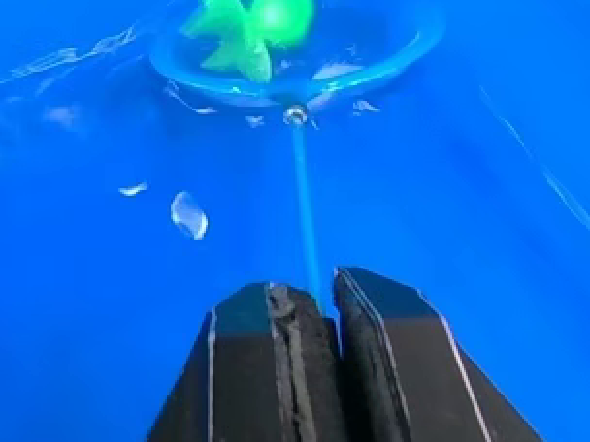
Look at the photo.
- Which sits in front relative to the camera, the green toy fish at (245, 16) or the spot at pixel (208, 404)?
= spot at pixel (208, 404)
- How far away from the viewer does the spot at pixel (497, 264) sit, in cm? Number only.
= 17.9
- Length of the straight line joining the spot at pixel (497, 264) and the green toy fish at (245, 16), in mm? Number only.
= 88
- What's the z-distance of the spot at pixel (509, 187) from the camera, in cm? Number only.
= 18.7
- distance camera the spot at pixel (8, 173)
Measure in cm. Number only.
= 19.5
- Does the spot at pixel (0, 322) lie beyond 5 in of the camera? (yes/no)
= Yes
